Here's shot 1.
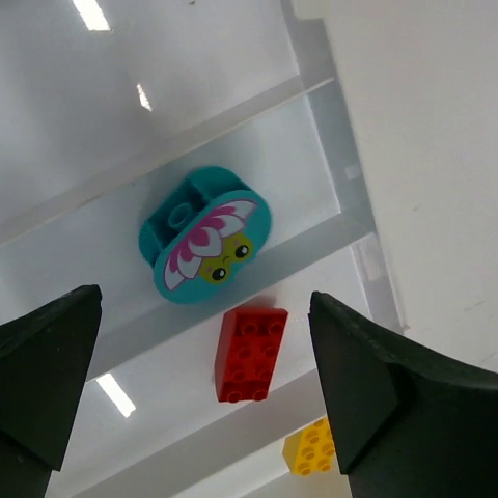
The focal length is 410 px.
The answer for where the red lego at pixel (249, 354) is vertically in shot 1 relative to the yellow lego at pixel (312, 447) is up.
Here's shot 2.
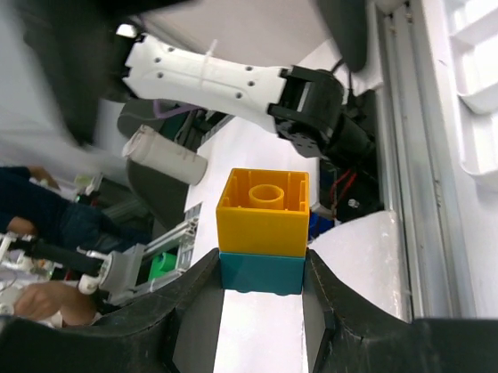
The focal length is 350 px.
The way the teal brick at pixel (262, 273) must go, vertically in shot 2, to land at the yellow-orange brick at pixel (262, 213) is up.
